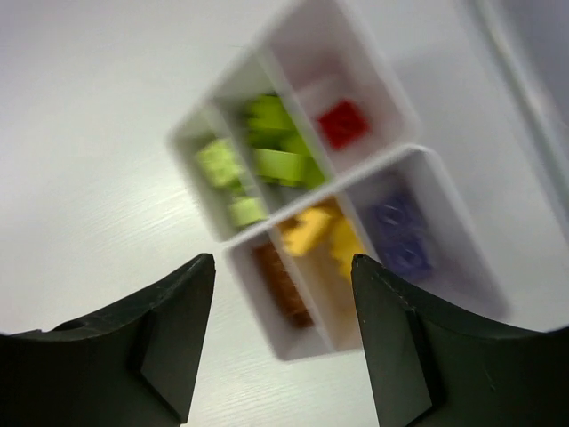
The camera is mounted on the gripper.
### Holding the gripper in place, would the red lego brick at pixel (342, 124) need a rightward shift to come in line with it? True or false?
false

### In the photo, is the white divided tray at pixel (313, 60) right or left of the lime green lego at pixel (220, 166)?
right

### To reach the white divided tray at pixel (313, 60) in this image, which way should the lime green lego at pixel (220, 166) go vertically?
up

